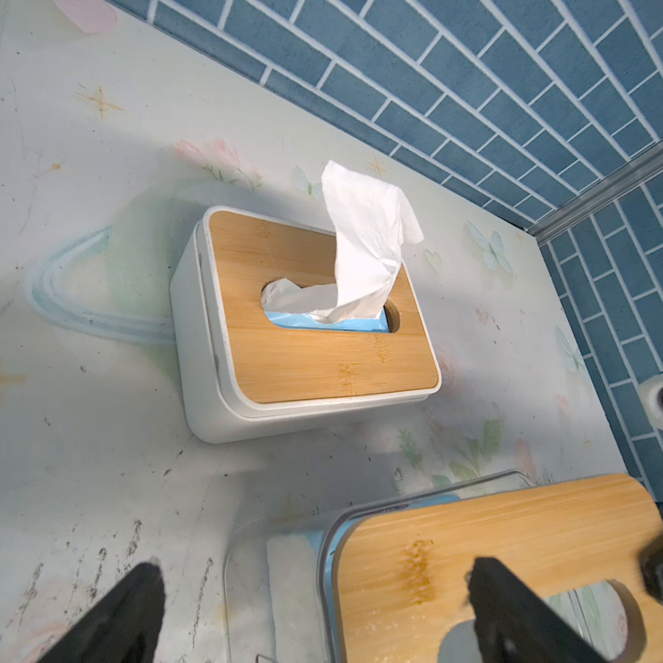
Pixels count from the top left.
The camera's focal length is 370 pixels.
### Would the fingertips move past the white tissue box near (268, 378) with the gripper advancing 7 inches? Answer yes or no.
yes

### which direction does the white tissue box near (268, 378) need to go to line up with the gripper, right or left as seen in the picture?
right

